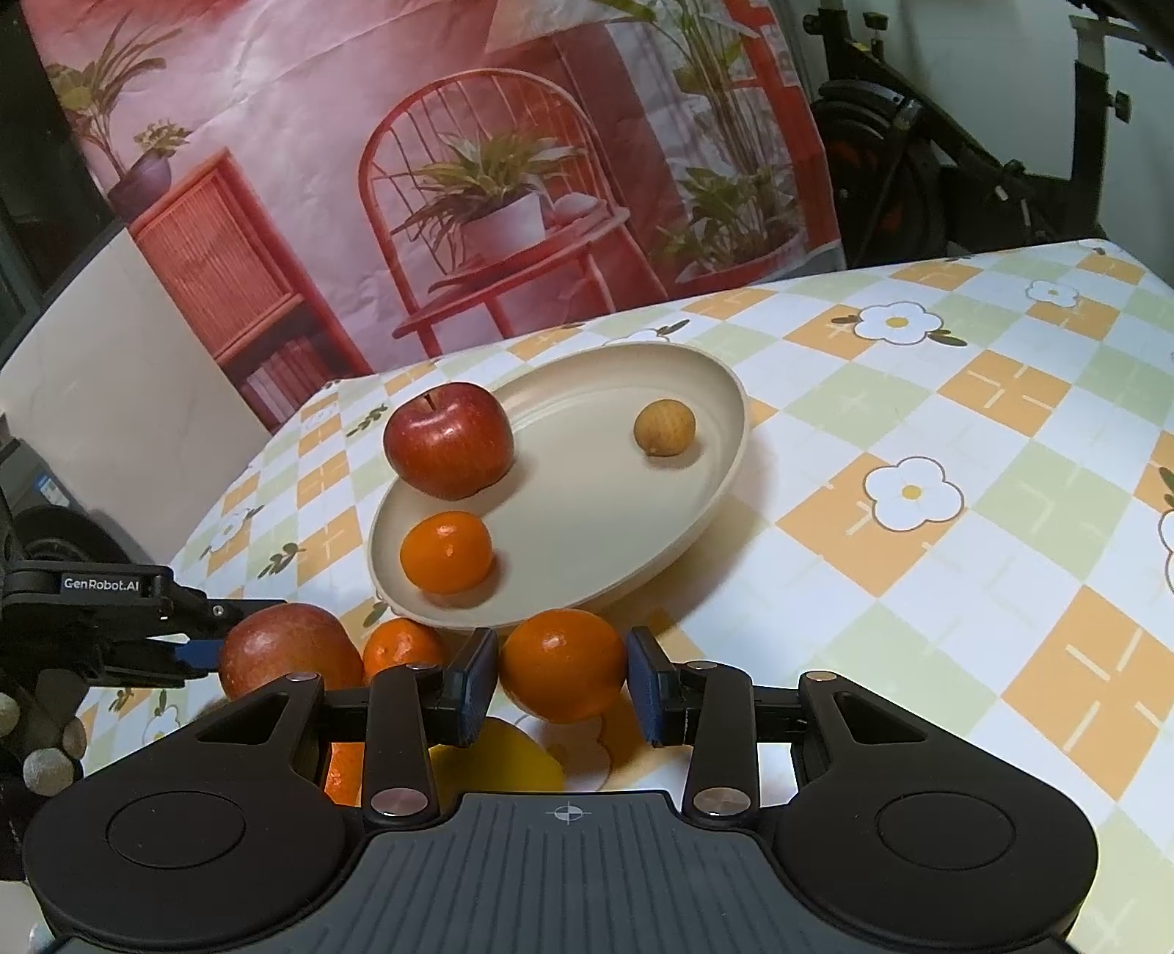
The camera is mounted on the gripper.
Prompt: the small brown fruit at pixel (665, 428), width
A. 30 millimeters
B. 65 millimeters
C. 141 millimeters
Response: A

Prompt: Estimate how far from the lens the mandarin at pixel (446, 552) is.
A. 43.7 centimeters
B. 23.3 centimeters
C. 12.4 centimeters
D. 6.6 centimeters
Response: B

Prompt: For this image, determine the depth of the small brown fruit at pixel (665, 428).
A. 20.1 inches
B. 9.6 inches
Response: B

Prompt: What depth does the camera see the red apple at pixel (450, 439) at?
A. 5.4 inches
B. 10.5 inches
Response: B

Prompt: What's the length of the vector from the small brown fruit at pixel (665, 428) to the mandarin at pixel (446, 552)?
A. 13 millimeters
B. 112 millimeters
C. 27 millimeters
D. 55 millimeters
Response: B

